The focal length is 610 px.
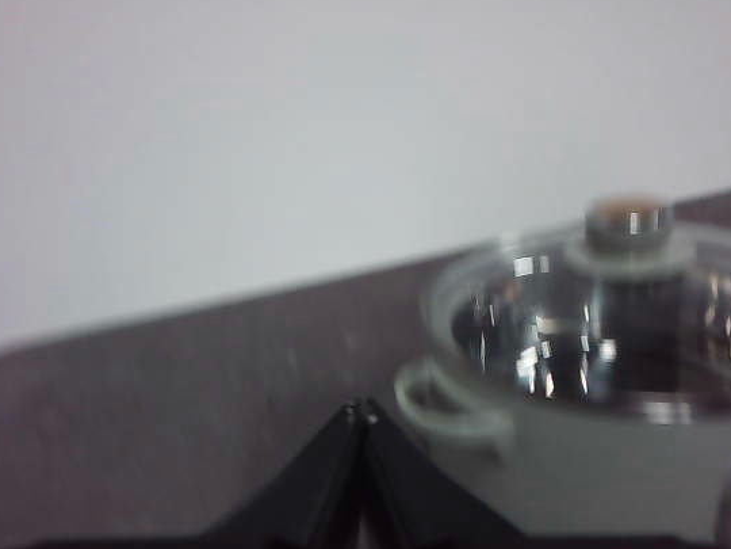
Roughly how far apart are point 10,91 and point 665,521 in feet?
2.403

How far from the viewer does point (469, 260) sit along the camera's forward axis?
446 millimetres

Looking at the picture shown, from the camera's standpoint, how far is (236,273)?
81.5 centimetres

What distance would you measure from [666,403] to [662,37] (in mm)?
716

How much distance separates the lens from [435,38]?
2.489 feet

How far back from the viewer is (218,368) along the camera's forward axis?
0.635 metres

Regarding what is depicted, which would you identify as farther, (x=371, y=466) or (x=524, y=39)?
(x=524, y=39)

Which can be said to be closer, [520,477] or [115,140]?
[520,477]

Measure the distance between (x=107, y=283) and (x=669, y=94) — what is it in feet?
2.584

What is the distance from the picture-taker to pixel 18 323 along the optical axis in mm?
767

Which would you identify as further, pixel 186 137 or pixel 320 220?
pixel 320 220

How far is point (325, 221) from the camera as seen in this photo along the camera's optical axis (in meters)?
0.816

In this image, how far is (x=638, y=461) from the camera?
273 millimetres

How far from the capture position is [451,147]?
0.815 m

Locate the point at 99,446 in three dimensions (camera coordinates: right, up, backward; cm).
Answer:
(-23.3, -15.1, -53.4)

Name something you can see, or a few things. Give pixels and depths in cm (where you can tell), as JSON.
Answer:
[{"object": "glass lid", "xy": [608, 323]}, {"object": "steamer", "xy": [569, 435], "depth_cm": 28.3}, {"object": "plain white wall", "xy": [255, 119], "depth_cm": 74.8}, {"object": "dark tabletop", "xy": [190, 374], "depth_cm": 63.1}]

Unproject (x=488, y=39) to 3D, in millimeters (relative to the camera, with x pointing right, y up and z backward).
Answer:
(151, 289, -774)

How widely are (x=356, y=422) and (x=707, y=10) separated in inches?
36.01
